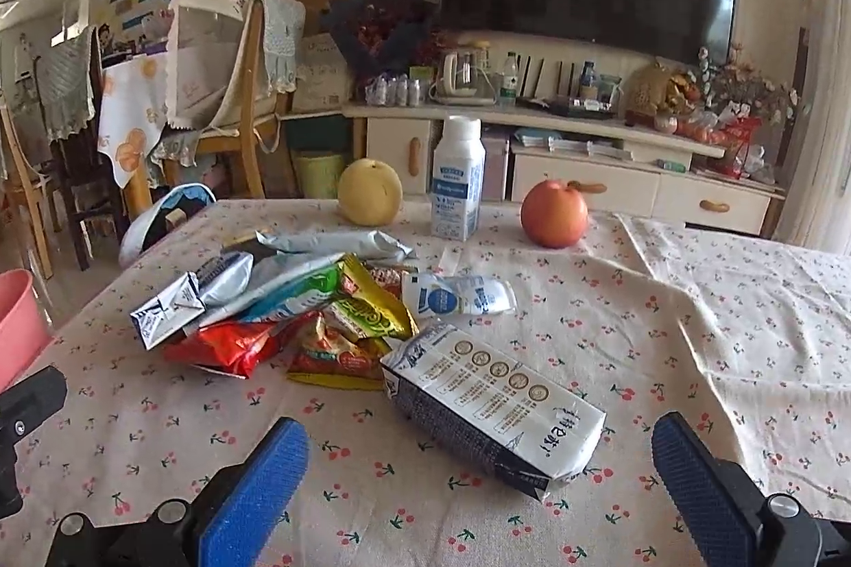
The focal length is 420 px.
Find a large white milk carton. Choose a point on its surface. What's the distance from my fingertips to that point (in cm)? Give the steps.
Where the fingertips would meet: pixel (487, 418), depth ~ 12.9 cm
Large white milk carton: pixel (459, 152), depth ~ 42.3 cm
Ahead = object depth - fingertip depth = 42.3 - 12.9 = 29.4 cm
Right of the fingertips ~ -2.6 cm
Down from the fingertips ~ -19.2 cm
Straight-line distance = sqrt(ahead**2 + right**2 + down**2) = sqrt(29.4**2 + (-2.6)**2 + (-19.2)**2) = 35.2 cm
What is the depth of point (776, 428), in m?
0.249
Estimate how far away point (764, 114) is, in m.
1.363
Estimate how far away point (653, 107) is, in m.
1.454
